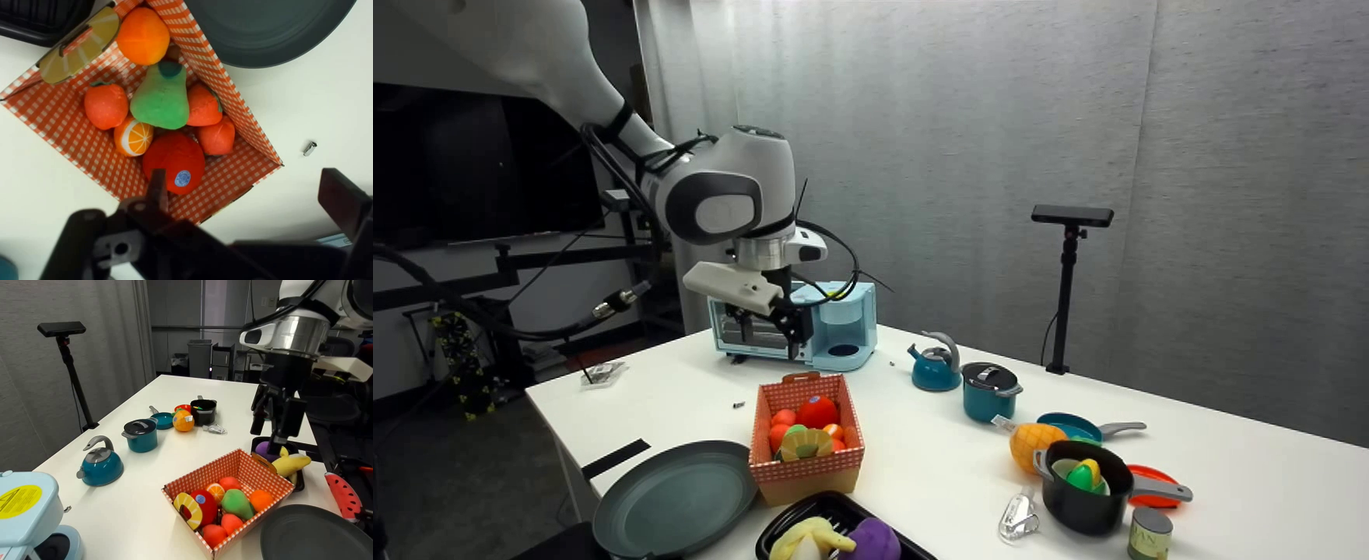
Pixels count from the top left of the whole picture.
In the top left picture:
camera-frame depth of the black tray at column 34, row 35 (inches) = 11.5
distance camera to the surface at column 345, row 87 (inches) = 17.0
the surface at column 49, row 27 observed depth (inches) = 12.0
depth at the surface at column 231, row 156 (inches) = 15.4
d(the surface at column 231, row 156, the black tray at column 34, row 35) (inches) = 10.6
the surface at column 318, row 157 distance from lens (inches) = 19.3
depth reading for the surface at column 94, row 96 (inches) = 12.6
